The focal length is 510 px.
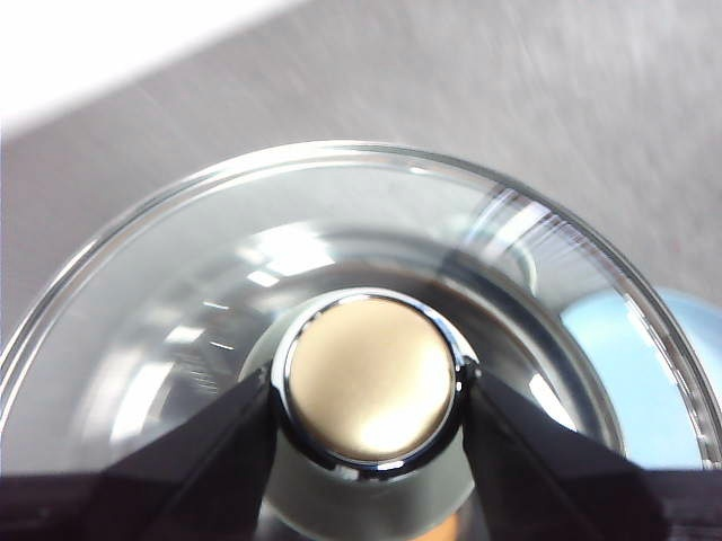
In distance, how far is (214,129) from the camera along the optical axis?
534 mm

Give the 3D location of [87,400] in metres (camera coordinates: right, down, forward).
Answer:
(-0.092, 0.042, 0.168)

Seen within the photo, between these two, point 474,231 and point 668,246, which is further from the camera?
point 668,246

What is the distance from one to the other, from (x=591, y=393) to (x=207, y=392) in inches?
5.37

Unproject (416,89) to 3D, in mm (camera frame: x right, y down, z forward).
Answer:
(54, -206, 581)

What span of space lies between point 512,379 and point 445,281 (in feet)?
0.141

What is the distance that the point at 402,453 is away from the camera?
4.04 inches

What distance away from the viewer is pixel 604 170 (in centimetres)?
51.8

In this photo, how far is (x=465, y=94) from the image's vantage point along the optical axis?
1.896ft

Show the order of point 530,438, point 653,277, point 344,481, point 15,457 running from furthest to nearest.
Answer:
point 653,277, point 15,457, point 344,481, point 530,438

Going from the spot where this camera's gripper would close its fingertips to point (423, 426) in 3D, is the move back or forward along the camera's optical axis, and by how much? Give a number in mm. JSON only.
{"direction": "back", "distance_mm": 28}

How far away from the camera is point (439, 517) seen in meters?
0.123

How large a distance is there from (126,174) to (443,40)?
401 millimetres

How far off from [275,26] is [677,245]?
0.514 metres

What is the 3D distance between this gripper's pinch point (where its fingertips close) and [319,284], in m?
0.064

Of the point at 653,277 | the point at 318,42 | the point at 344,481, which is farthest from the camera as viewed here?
the point at 318,42

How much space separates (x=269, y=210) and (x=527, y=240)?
9.4cm

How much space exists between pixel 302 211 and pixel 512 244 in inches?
3.05

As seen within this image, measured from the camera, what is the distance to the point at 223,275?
0.184 meters

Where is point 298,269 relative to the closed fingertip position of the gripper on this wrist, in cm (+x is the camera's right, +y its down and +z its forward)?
(-2.6, -2.7, 5.6)

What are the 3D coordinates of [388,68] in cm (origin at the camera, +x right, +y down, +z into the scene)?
(2.3, -23.8, 60.0)

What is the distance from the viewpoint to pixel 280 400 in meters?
0.111

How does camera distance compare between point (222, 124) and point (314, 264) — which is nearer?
point (314, 264)

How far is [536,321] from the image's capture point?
18.6 cm

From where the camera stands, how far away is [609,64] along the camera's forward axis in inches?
24.21

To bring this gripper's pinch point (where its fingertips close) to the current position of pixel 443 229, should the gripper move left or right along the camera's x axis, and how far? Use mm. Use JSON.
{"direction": "right", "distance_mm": 28}

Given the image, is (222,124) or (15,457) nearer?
(15,457)
